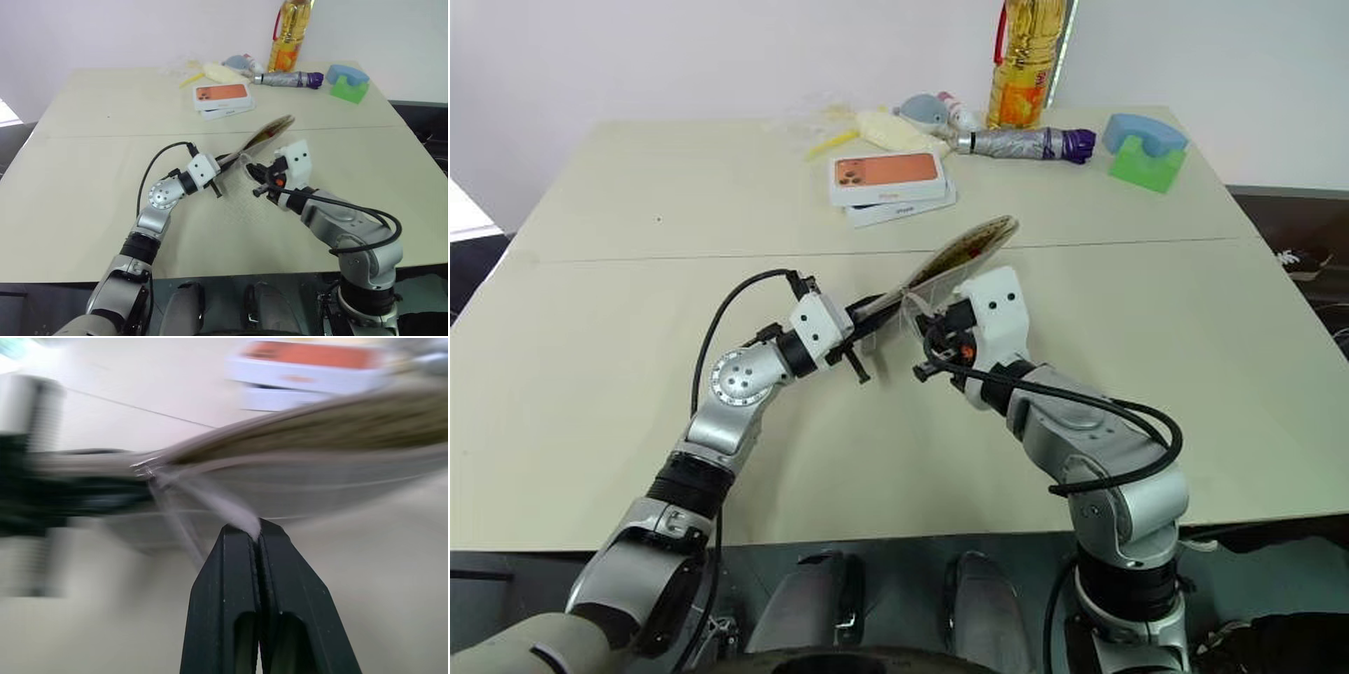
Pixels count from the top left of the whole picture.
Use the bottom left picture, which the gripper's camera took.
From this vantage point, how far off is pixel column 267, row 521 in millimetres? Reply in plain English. Approximately 82 mm.
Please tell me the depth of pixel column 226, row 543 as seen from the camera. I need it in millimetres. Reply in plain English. About 74 mm from the camera.
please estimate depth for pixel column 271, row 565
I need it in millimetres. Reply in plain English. The depth is 68 mm.
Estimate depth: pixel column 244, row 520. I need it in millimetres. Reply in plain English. I'd say 82 mm.
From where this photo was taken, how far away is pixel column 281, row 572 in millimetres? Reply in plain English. It's roughly 66 mm from the lens.
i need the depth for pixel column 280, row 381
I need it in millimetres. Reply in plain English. About 341 mm from the camera.
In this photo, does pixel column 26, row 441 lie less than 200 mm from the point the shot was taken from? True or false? True
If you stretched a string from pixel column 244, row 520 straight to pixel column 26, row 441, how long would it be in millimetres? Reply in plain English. It comes to 95 mm.
